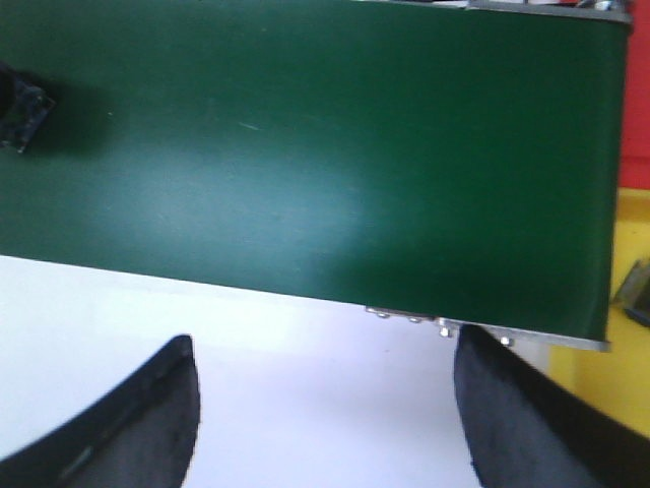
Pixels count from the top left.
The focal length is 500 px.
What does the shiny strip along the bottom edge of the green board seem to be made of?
It seems to be made of silvery metal.
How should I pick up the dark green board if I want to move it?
Hold it firmly by its opposite edges and keep it level, so that anything resting on it doesn't slide off.
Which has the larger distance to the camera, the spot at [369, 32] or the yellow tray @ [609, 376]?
The yellow tray @ [609, 376].
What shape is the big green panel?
It looks like a flat rectangle, though part of it runs out of view.
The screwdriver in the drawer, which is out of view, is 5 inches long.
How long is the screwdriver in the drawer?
The screwdriver in the drawer is 5 inches long.
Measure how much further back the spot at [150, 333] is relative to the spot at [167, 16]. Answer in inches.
Approx. 2.6 inches.
